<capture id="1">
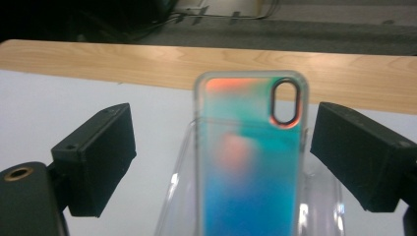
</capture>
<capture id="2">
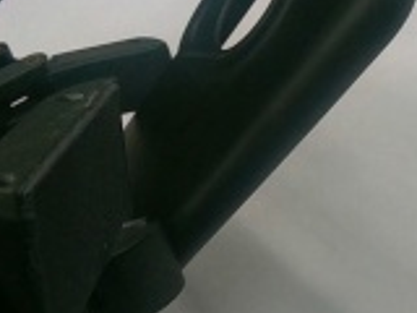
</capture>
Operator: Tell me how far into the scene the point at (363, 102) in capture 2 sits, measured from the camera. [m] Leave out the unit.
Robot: 0.253
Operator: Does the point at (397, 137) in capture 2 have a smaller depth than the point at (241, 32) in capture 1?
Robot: Yes.
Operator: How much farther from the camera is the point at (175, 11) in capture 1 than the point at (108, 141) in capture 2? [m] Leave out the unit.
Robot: 1.502
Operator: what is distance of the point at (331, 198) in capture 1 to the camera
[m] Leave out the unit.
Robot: 0.178
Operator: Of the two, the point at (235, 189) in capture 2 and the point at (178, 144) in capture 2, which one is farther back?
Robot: point at (178, 144) in capture 2
